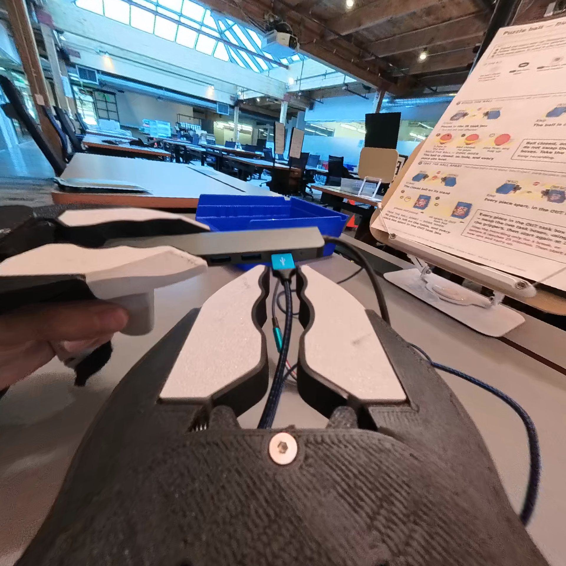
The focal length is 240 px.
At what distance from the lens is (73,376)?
0.218 m

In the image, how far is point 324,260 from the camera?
1.887 feet

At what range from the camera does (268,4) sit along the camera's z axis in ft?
13.800

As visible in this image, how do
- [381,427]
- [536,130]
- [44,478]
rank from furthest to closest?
[536,130] → [44,478] → [381,427]

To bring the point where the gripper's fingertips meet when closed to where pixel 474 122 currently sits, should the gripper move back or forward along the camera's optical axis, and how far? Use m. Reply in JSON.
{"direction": "forward", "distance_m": 0.270}

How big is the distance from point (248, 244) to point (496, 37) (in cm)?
67.4

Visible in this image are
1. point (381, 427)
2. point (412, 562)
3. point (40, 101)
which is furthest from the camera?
point (40, 101)

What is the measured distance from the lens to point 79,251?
12.4cm

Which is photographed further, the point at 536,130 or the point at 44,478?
the point at 536,130

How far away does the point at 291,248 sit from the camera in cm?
14.5

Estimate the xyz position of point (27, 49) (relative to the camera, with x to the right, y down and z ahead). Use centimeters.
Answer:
(-344.6, -315.9, 320.7)

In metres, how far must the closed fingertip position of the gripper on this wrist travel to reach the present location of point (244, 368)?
0.082

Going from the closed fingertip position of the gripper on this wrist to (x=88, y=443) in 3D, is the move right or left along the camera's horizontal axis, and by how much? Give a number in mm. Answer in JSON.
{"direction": "left", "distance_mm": 44}

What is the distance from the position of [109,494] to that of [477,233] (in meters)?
0.474

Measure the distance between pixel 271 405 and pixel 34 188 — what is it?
4806mm

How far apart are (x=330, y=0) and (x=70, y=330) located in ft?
21.092

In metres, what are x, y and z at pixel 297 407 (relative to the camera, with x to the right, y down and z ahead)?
(0.014, 0.118, 0.225)

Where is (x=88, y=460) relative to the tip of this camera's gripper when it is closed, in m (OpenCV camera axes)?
(-0.042, 0.046, -0.093)

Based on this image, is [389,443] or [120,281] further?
[120,281]

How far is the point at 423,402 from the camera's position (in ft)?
0.205

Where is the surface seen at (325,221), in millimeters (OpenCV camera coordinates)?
(94, -134, 519)

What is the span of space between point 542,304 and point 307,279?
1.237 ft

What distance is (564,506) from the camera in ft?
0.604

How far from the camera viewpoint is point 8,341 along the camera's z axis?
0.121 metres

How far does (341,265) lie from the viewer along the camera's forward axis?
0.562 meters

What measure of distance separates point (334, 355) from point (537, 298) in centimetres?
39.4

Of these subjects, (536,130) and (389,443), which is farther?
(536,130)
